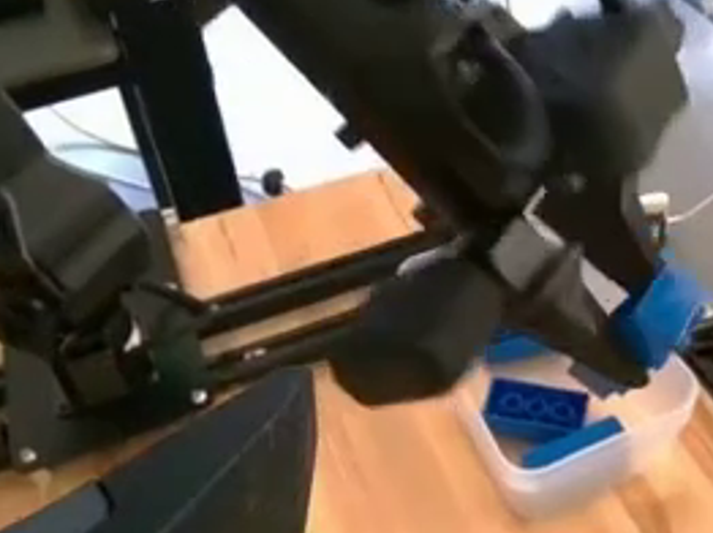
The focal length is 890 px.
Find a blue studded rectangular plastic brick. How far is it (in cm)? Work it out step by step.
Position in the image: (532, 411)
Endpoints: (487, 403), (583, 422)
Size in the image = sqrt((583 - 487)^2 + (422 - 403)^2) = 98 px
Real size: about 6.3 cm
Depth = focal length * real size / size in the image = 890 * 6.3 / 98 = 57.2 cm
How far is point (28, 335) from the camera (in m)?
0.510
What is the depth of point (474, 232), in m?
0.301
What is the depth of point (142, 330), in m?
0.545
